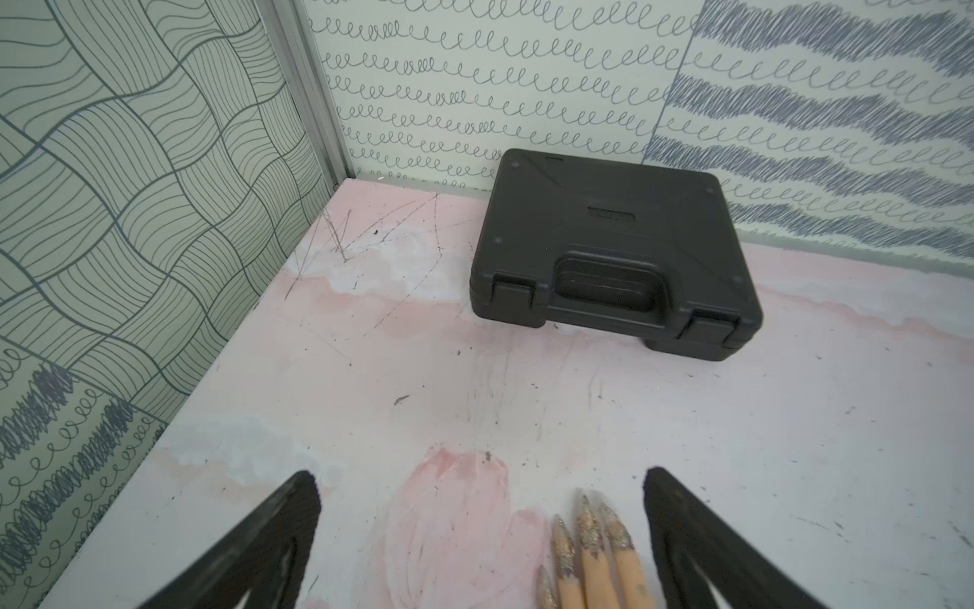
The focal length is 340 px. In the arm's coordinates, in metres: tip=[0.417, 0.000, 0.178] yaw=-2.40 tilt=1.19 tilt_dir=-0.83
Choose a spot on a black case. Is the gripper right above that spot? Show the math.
Black case: at (610, 248)
Going straight down, the gripper lands at: (482, 562)
Gap right in the image ~ 0.112 m
Gap up in the image ~ 0.197 m
Image right, in the arm's axes = (cos(yaw), sin(yaw)) = (cos(-2.40), sin(-2.40)) = (-0.737, -0.675)
Image up, in the arm's axes = (-sin(yaw), cos(yaw)) = (0.675, -0.737)
Move = gap right * image right + gap up * image up = 0.112 * (-0.737, -0.675) + 0.197 * (0.675, -0.737) = (0.050, -0.221) m
New position = tip + move = (0.417, 0.000) + (0.050, -0.221) = (0.467, -0.221) m
Distance to move = sqrt(0.050**2 + (-0.221)**2) = 0.227 m
Lined up (within 0.02 m)? 0.227 >= 0.02, so no
